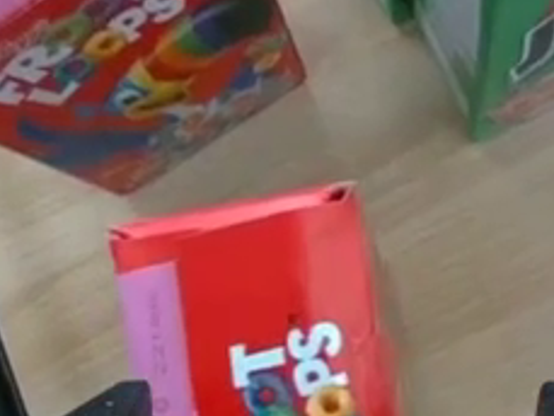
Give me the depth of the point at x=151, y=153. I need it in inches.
Estimated at 9.2 in.
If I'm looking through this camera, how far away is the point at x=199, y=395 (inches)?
That's 4.9 in.
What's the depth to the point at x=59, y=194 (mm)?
About 265 mm from the camera.
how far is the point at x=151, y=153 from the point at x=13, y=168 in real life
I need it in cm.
Approximately 6.5 cm.
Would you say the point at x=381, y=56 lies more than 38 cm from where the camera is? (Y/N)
N
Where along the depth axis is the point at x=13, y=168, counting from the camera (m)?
Looks like 0.271 m.
